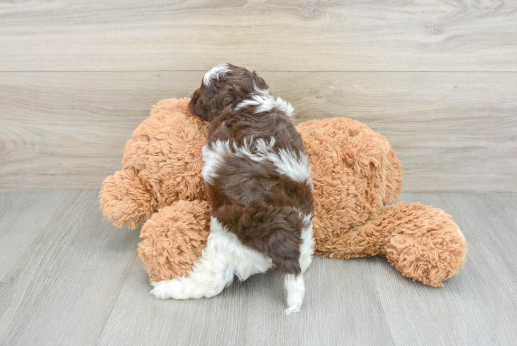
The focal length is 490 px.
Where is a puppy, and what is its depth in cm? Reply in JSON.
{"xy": [250, 188], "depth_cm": 58.8}
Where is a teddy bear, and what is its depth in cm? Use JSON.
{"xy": [336, 198], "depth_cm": 67.2}
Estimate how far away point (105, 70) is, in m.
0.781
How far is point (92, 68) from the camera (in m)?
0.781
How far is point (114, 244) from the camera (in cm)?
74.1
